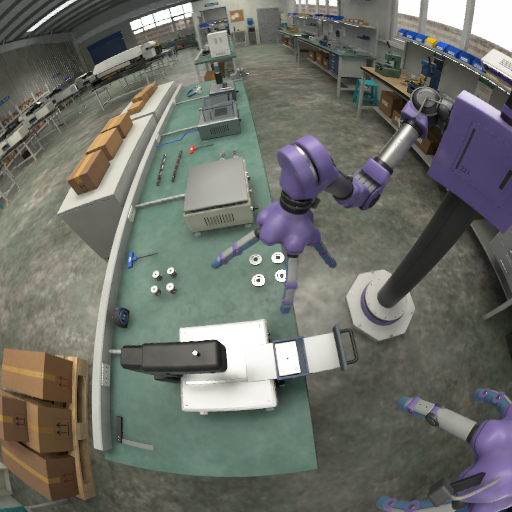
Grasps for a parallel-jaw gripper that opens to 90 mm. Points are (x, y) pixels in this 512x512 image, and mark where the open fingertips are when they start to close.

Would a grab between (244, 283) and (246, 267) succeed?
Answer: No

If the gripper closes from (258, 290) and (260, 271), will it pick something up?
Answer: Yes

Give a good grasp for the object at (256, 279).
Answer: [[250, 282], [268, 280]]

